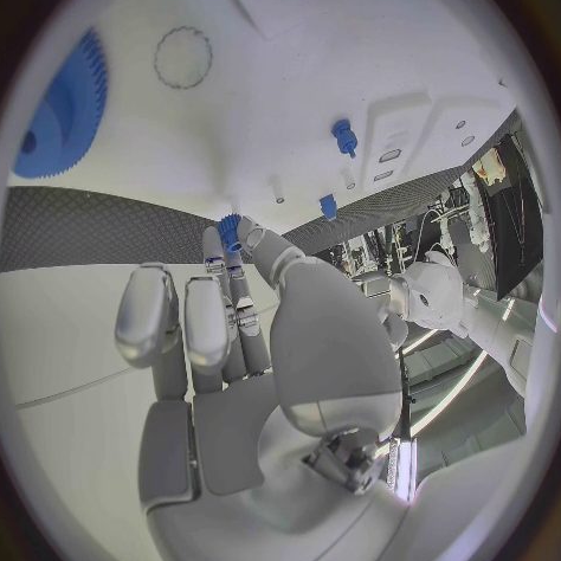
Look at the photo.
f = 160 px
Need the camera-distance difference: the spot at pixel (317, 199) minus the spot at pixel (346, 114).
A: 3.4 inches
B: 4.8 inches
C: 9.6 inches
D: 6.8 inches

B

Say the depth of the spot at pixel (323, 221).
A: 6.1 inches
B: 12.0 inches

B

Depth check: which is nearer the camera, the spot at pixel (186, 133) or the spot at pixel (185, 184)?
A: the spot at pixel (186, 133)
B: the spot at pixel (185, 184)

A

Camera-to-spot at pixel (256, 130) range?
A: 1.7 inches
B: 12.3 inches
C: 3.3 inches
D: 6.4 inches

C

